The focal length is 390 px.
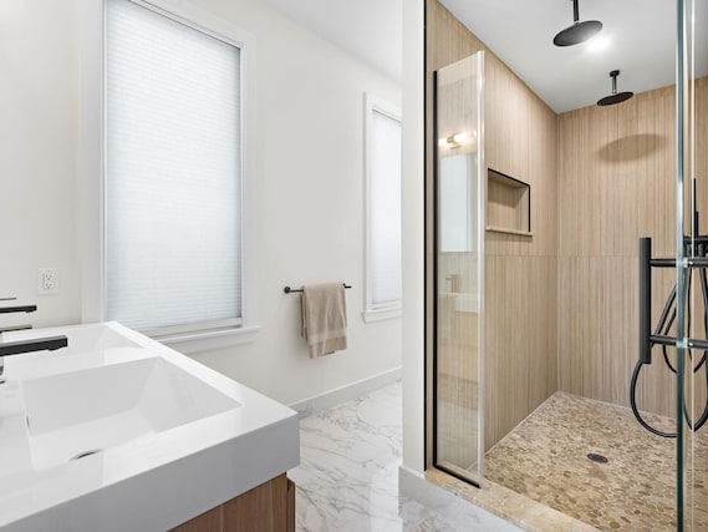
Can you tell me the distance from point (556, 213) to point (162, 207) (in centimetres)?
254

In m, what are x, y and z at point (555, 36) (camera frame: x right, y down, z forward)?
(0.96, -1.09, 1.88)

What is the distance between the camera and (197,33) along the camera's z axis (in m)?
2.07

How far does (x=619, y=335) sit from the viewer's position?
2648mm

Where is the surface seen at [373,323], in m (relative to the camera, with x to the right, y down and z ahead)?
(0.16, 0.47, 3.17)

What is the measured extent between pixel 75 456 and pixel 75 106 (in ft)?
4.94

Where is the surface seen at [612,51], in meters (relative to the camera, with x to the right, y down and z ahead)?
(1.29, -1.07, 1.98)

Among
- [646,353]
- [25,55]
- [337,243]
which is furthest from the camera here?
[337,243]

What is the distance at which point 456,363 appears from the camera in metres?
1.77

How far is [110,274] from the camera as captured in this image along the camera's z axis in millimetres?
1783

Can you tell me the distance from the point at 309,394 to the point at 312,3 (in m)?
2.45

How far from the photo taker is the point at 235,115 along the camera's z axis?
2.24m

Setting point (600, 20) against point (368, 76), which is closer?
point (600, 20)

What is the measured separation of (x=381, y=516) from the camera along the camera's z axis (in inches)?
65.7

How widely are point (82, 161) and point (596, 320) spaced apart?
3.14 m

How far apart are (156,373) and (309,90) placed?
7.03 ft

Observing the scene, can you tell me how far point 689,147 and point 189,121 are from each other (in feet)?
6.77

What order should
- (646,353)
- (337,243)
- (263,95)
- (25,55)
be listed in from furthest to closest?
(337,243) → (263,95) → (25,55) → (646,353)

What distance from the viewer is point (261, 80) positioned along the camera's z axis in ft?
7.61

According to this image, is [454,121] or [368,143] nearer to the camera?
[454,121]

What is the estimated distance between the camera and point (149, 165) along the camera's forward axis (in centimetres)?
191

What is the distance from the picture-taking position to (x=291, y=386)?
2511mm
